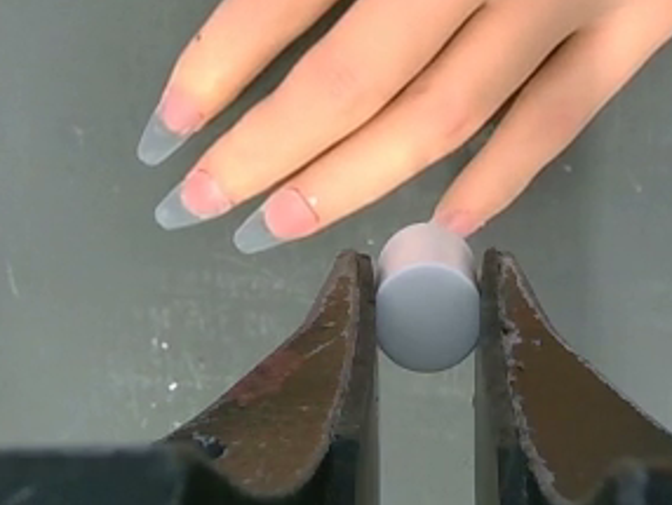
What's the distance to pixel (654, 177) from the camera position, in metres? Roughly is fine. 0.18 meters
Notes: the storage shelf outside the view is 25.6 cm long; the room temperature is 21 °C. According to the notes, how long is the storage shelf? 25.6 cm long
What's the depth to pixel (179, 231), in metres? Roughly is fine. 0.22 meters
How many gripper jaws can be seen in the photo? There are two gripper jaws.
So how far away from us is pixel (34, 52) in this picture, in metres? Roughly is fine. 0.22 meters
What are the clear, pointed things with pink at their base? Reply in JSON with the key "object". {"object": "fingernails"}
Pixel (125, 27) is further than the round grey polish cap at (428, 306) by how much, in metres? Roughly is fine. 0.08 meters
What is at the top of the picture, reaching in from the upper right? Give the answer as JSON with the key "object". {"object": "hand"}
